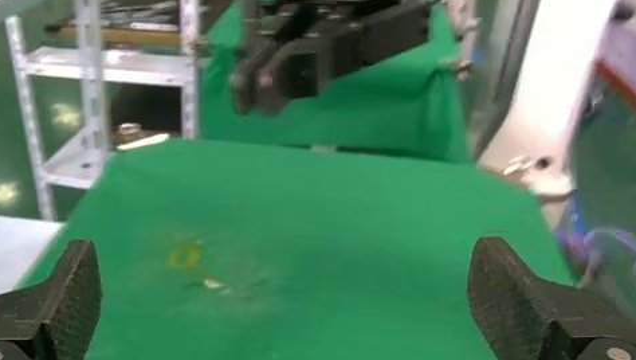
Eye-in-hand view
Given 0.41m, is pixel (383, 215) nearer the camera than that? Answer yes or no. no
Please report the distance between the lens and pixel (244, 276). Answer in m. It's 0.636m away.
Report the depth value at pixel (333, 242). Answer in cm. It's roughly 71.2cm from the lens.
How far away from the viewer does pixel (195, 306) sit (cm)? Depth: 58.4cm.
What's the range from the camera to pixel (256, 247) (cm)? Roughly 68.4cm from the viewpoint.
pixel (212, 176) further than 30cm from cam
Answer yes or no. yes
